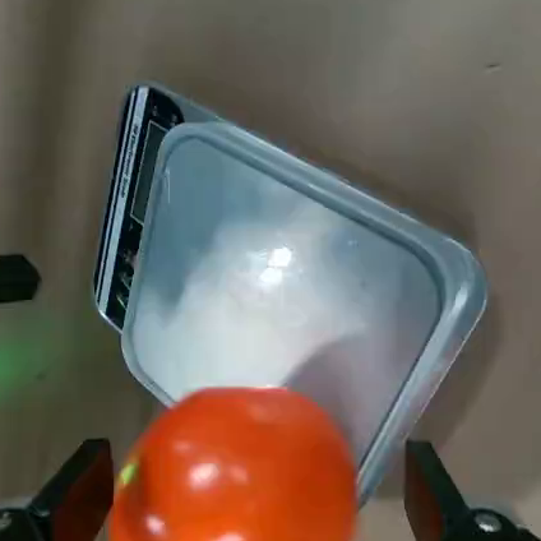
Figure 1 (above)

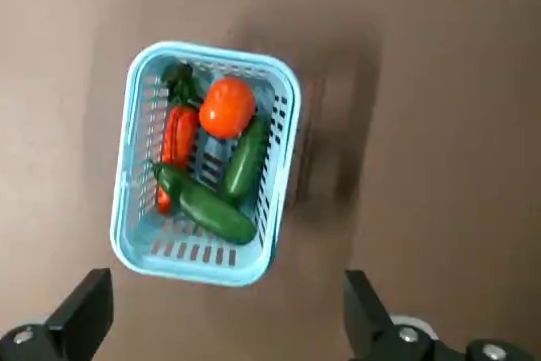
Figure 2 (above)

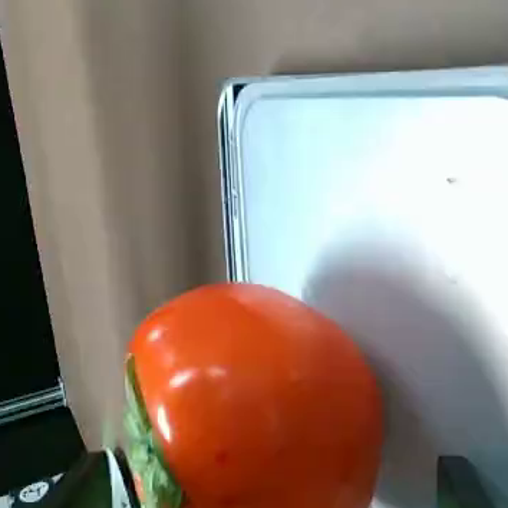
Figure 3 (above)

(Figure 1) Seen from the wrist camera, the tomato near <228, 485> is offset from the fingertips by one centimetre to the left.
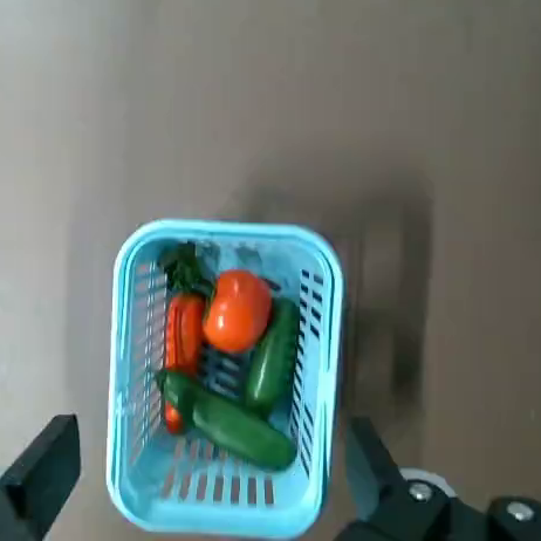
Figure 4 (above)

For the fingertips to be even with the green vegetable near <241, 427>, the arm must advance thirty centimetres.
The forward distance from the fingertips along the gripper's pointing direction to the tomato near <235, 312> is thirty-one centimetres.
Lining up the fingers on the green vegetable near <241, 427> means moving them one centimetre to the right and sixteen centimetres down.
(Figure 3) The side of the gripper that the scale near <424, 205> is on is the right.
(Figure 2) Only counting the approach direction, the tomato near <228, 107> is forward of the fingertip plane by thirty-seven centimetres.
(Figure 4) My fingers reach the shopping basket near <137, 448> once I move nine centimetres to the left, sixteen centimetres down and twenty-eight centimetres forward.
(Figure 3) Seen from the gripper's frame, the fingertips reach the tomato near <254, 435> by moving zero centimetres to the left, one centimetre up and two centimetres back.
